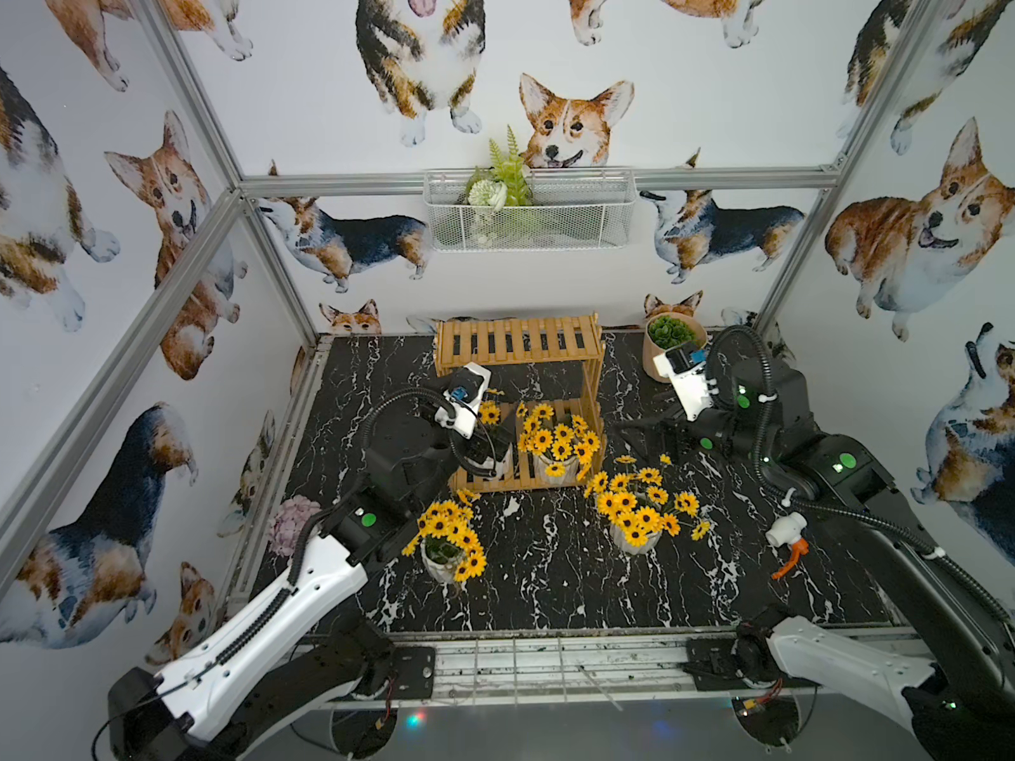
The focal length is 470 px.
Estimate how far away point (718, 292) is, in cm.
119.2
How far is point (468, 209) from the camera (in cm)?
86.1
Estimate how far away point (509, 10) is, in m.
0.754
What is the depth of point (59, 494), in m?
0.531
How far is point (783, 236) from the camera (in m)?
1.083
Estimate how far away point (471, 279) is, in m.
1.165
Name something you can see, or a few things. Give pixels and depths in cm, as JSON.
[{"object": "white wire mesh basket", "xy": [585, 208], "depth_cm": 86.0}, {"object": "green fern white flower", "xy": [505, 182], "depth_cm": 83.5}, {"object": "aluminium cage frame", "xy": [196, 256], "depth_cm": 78.7}, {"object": "aluminium front rail", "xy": [642, 667], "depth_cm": 76.7}]
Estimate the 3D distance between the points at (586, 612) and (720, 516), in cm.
32.6
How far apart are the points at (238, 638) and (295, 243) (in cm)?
86.1
